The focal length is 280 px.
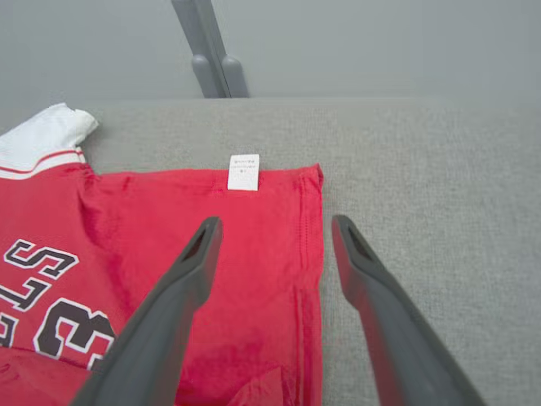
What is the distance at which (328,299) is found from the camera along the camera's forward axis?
19.5 cm

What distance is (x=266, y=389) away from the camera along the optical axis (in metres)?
0.166

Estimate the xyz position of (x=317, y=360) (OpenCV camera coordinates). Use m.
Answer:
(0.030, 0.099, 0.174)

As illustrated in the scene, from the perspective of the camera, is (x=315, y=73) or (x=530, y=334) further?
(x=315, y=73)

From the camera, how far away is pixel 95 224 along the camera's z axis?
0.244 m

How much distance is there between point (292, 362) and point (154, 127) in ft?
0.900

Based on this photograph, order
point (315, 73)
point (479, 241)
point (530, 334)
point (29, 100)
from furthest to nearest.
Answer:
point (29, 100) → point (315, 73) → point (479, 241) → point (530, 334)

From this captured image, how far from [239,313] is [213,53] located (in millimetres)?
542

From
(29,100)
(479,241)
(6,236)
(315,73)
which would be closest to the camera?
(479,241)

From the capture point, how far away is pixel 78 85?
2.287 feet

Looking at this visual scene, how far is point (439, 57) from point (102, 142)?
57.0 centimetres

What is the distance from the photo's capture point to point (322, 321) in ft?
0.618

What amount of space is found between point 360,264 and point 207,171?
0.198 m

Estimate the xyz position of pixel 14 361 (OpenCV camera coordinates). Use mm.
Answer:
(-188, 117, 191)

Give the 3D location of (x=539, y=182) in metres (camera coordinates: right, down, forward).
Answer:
(0.221, -0.017, 0.224)

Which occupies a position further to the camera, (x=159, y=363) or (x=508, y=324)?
(x=508, y=324)

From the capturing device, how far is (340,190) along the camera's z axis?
0.237 m

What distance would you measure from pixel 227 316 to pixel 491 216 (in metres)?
0.213

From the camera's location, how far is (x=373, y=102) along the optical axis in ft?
0.967

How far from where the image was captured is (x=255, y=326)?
0.188 m

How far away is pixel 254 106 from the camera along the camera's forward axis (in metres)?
0.314

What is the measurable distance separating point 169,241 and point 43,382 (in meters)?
0.126

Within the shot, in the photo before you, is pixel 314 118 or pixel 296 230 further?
pixel 314 118
